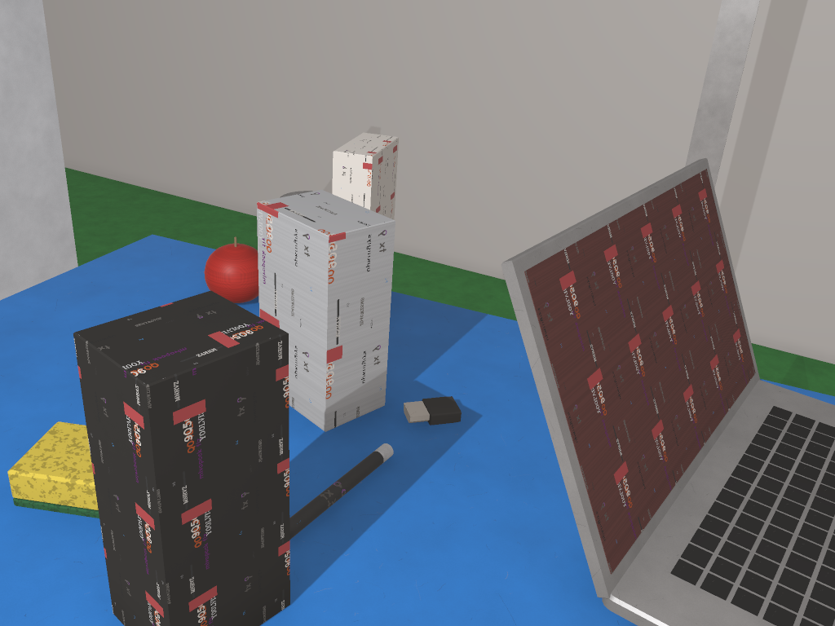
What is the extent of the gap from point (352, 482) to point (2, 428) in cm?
28.3

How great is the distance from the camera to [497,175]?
3105 millimetres

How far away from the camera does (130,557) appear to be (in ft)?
1.32

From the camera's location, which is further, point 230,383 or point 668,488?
point 668,488

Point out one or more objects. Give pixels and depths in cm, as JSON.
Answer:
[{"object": "box", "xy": [191, 461], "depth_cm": 36.5}, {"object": "marker", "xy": [338, 489], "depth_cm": 54.9}]

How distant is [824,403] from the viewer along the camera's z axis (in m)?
0.70

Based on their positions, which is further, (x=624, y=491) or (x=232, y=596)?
(x=624, y=491)

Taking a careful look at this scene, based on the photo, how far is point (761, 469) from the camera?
23.72 inches

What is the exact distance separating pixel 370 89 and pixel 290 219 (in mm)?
2784

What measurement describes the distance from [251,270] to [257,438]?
0.43 metres

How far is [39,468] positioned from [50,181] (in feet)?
2.00

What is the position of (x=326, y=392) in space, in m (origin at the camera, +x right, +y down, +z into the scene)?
(-0.072, 0.063, 0.611)

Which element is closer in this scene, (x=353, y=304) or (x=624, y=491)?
(x=624, y=491)

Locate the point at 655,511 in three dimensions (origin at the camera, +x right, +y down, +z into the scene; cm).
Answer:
(16.4, 13.7, 53.3)

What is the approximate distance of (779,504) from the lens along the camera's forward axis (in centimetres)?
56.2

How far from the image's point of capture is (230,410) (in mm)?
373

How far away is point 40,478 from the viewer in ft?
1.68

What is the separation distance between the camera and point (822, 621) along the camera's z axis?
0.47 meters
